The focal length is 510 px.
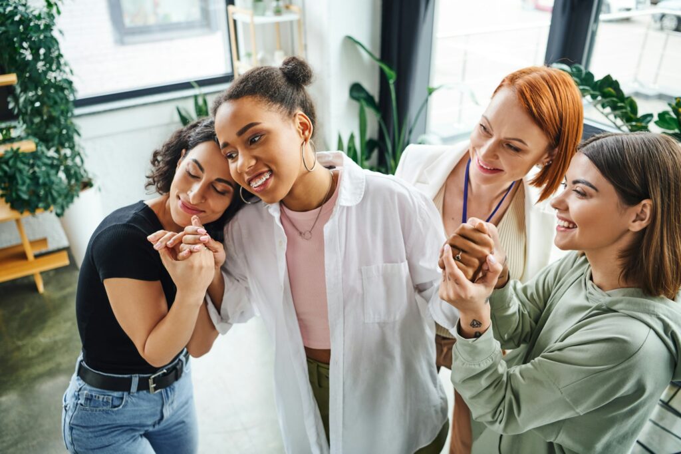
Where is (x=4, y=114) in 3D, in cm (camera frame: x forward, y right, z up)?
(327, -215, 72)

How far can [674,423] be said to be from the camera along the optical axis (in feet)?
7.75

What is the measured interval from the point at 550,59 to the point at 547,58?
0.9 inches

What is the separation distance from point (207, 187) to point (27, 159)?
2.21 m

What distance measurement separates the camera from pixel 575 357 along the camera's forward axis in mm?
1013

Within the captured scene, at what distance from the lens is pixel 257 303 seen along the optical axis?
141 centimetres

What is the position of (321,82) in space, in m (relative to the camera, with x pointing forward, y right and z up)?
(3.56, -0.13, 1.00)

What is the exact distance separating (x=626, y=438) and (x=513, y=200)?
0.82 metres

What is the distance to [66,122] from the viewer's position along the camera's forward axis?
3053mm

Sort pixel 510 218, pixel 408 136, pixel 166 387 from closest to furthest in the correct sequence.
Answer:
pixel 166 387 < pixel 510 218 < pixel 408 136

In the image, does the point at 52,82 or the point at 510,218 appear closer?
the point at 510,218

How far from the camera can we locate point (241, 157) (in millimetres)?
1118

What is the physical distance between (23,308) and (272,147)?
2838 mm

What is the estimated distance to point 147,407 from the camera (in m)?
1.38

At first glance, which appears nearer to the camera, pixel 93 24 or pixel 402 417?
pixel 402 417

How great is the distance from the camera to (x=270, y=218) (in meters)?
1.31

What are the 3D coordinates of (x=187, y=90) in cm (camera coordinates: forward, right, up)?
(379, -113, 101)

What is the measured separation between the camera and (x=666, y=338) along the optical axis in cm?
99

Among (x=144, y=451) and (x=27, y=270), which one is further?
(x=27, y=270)

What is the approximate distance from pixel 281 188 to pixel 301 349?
46 cm

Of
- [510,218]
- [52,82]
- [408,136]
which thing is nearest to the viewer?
[510,218]

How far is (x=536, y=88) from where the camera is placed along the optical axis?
1.39 metres

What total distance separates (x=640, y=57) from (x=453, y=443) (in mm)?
2154
